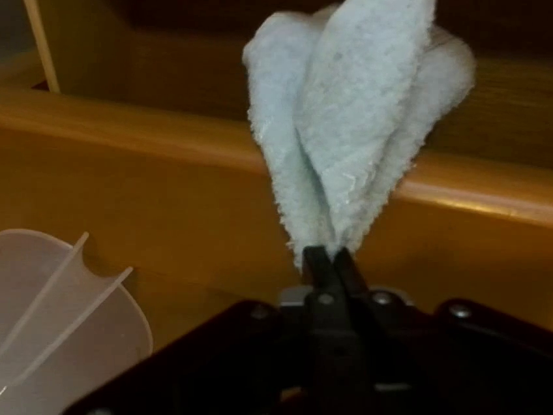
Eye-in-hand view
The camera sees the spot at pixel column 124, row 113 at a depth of 22.1 centimeters.
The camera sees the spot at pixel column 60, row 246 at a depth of 26.2 centimeters.
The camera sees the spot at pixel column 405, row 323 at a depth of 11.6 centimeters.
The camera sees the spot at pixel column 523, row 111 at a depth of 39.8 centimeters.
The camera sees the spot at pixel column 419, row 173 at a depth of 19.1 centimeters.
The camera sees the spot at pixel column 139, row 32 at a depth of 46.7 centimeters.
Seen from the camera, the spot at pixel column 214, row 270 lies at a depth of 24.7 centimeters.
